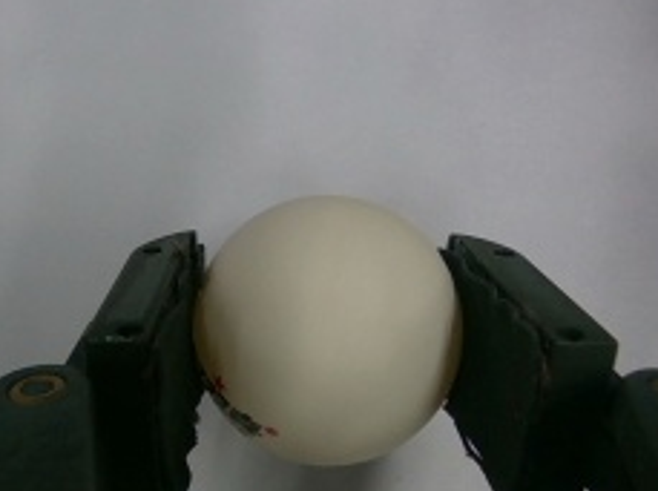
Would you mind estimating how wide the white ball is?
Answer: 3.3 cm
